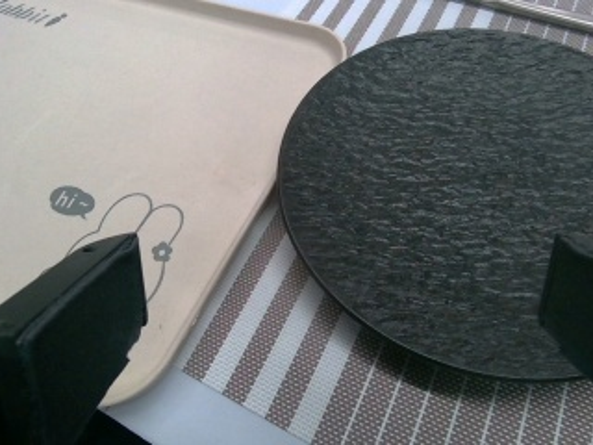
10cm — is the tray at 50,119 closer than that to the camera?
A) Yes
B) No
B
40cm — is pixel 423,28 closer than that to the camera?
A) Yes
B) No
A
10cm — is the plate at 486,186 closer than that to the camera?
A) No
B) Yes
A
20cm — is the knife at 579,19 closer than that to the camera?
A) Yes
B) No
B
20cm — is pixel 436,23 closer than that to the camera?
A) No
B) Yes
A
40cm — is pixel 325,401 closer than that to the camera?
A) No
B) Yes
B
